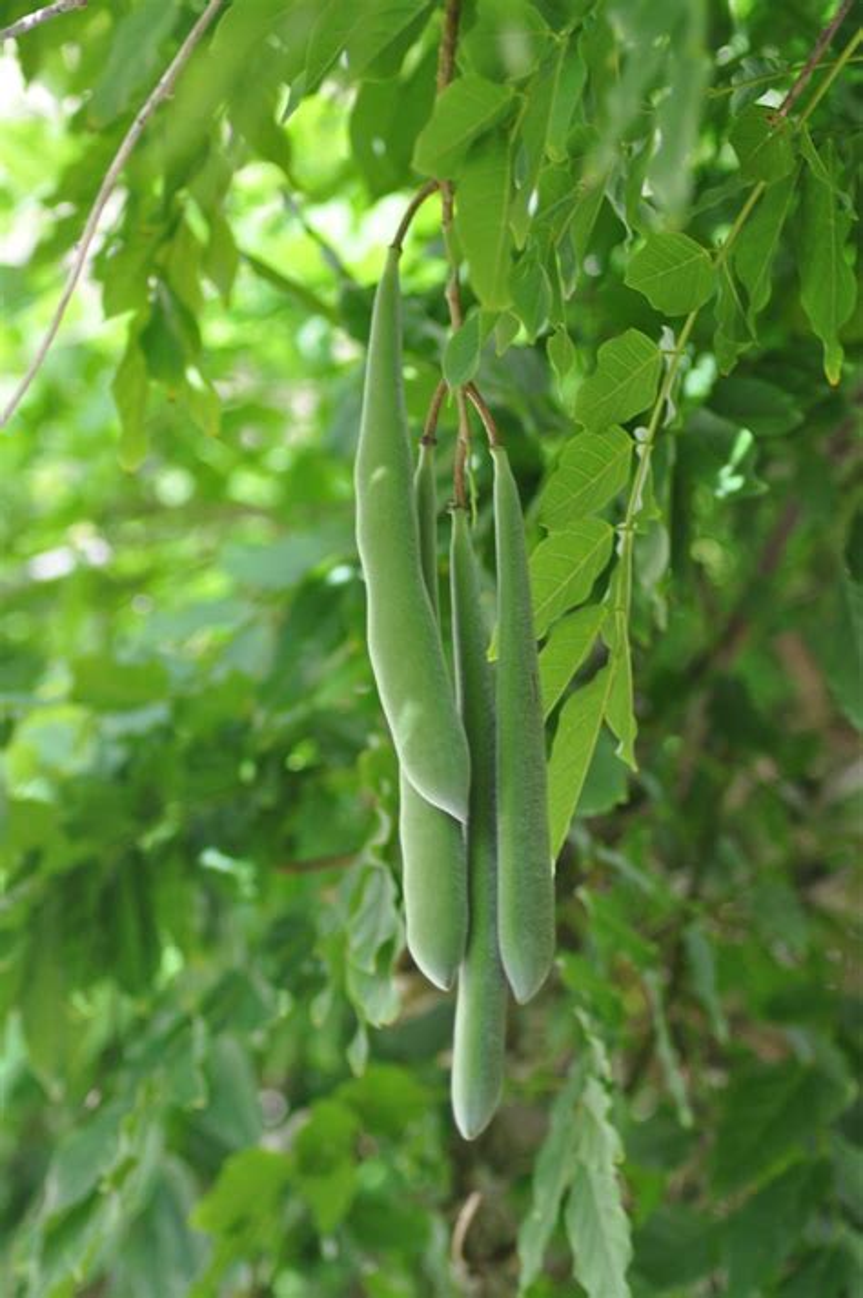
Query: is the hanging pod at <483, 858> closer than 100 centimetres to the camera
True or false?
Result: true
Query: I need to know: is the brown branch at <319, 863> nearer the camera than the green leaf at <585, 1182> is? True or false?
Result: false
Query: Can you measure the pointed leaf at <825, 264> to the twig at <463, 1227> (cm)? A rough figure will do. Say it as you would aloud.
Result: thirty-three centimetres
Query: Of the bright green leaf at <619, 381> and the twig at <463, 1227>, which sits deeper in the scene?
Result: the twig
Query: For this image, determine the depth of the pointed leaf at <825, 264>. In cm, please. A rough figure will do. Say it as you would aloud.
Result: fifty-six centimetres
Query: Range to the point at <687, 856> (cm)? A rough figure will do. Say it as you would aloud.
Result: ninety-six centimetres
